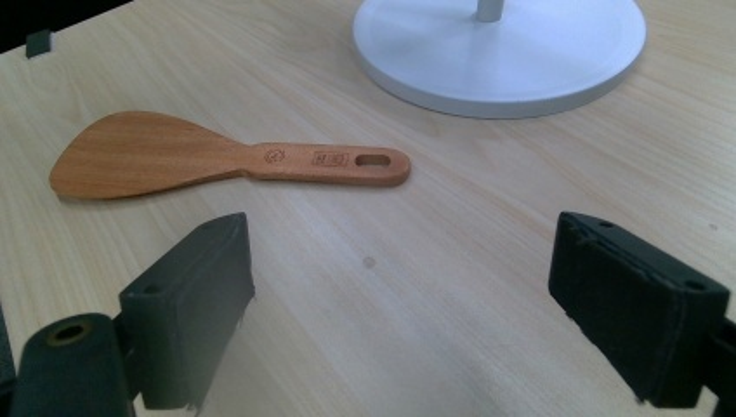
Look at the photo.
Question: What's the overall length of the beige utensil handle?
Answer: about 9.3 centimetres

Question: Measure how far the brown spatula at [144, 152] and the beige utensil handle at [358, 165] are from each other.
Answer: about 14.0 centimetres

